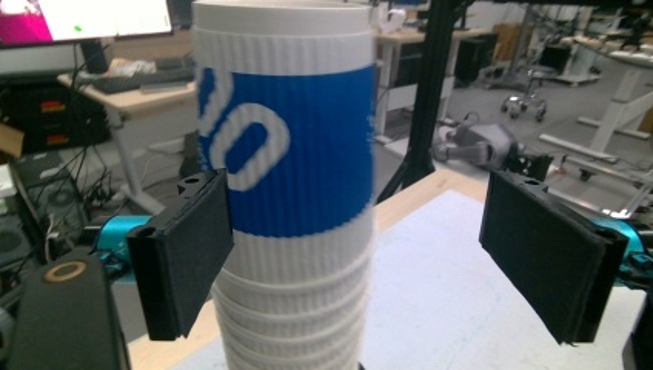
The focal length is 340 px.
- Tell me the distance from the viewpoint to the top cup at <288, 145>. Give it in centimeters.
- 11.0 centimeters
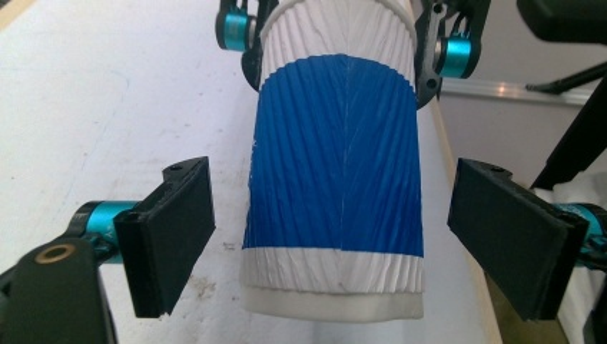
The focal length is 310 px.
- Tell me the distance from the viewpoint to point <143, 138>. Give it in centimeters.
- 27.6 centimeters
